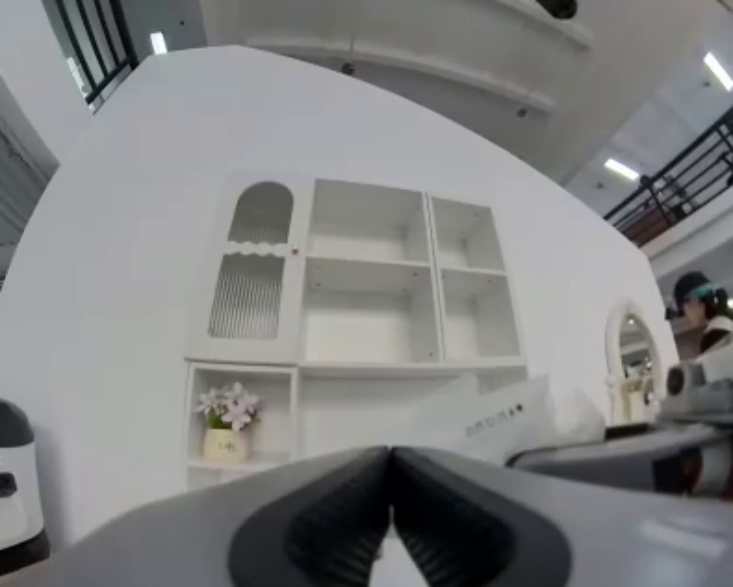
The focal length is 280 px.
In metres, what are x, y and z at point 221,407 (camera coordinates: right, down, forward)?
(-0.367, 0.284, 0.632)

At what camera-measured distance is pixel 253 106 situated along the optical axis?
4.556 feet

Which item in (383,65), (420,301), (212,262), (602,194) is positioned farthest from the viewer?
(602,194)

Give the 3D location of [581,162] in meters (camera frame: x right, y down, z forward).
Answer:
(4.011, -2.535, 4.206)

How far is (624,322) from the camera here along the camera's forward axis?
1.239 meters

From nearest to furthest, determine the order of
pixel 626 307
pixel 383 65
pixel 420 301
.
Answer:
pixel 420 301 → pixel 626 307 → pixel 383 65

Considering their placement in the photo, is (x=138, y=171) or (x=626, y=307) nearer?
(x=138, y=171)

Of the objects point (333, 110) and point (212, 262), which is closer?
point (212, 262)

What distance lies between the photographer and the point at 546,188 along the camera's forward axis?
1.571m

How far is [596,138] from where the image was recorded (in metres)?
3.784

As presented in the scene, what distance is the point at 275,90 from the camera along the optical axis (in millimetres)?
1487

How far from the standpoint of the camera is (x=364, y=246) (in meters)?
1.126

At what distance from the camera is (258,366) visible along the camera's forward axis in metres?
0.668

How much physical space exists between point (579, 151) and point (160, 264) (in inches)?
249.10

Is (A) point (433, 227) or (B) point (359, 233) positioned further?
(B) point (359, 233)

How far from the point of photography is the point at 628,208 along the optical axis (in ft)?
10.461

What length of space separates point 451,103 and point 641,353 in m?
4.630

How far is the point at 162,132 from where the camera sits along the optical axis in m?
1.237

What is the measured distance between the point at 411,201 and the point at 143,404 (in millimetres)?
1178

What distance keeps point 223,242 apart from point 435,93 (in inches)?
189.26

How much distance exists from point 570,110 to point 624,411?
5609mm

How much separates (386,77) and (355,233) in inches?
165.20

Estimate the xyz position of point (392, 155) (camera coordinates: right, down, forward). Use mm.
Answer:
(130, -724, 1379)
